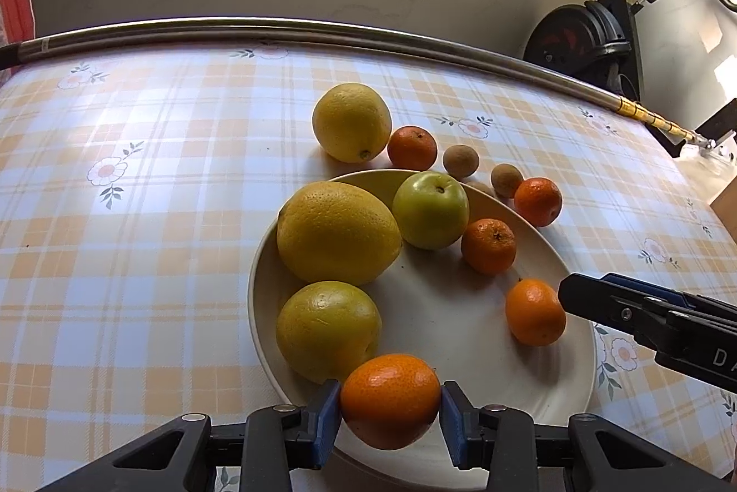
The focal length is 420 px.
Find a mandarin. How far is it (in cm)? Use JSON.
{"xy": [391, 398], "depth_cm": 12.3}
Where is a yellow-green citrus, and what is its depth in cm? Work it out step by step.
Position in the image: (328, 330)
Opposite edges: (287, 363), (368, 295)
Size in the image = √((368 − 287)² + (363 − 295)²) = 106 px
Actual size ≈ 4.6 cm
Distance from the camera = focal length × actual size ÷ size in the image = 420 × 4.6 ÷ 106 = 18.2 cm
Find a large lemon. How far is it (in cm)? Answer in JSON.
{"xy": [338, 233], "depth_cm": 19.1}
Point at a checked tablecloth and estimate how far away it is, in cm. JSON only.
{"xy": [119, 249], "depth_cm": 20.8}
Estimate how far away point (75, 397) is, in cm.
15.7
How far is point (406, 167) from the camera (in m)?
0.297
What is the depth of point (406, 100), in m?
0.377
